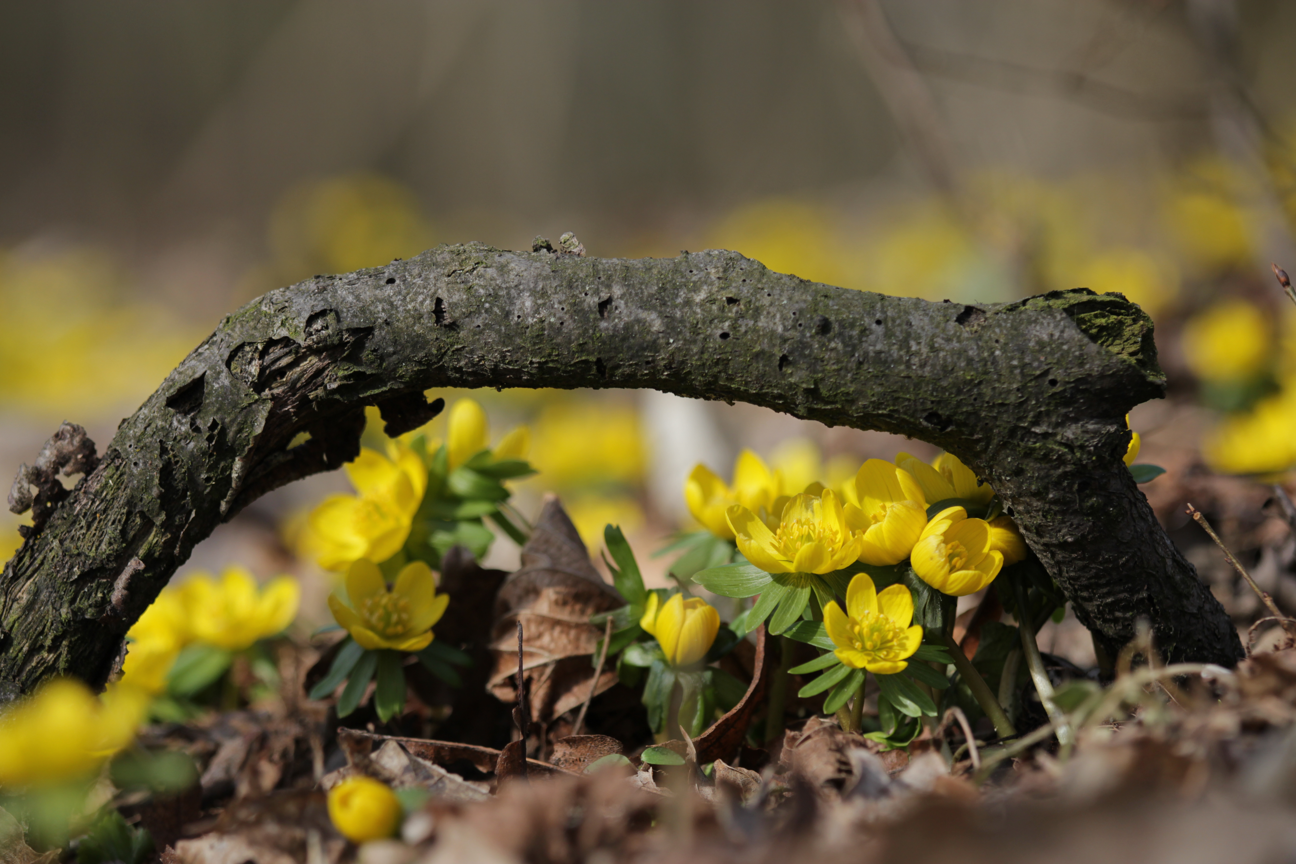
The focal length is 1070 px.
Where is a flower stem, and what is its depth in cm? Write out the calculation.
Location: (1041, 671)
Endpoints: (1012, 586), (1065, 746)
Span in the image = sqrt((1065 - 1012)**2 + (746 - 586)**2) = 169 px
Physical span ~ 4.2 cm
Depth = focal length * physical span / span in the image = 1070 * 4.2 / 169 = 26.6 cm
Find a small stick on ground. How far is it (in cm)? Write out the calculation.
Location: (595, 679)
Endpoints: (577, 733), (611, 615)
Span in the image = sqrt((611 - 577)**2 + (733 - 615)**2) = 123 px
Physical span ~ 3.6 cm
Depth = focal length * physical span / span in the image = 1070 * 3.6 / 123 = 31.3 cm
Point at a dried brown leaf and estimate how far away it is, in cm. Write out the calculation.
Location: (552, 619)
Endpoints: (544, 723), (560, 505)
Span in the image = sqrt((560 - 544)**2 + (723 - 505)**2) = 219 px
Physical span ~ 6.8 cm
Depth = focal length * physical span / span in the image = 1070 * 6.8 / 219 = 33.2 cm
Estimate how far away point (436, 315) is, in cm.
27.3
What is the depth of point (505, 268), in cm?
27.5
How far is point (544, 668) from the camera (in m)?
0.327
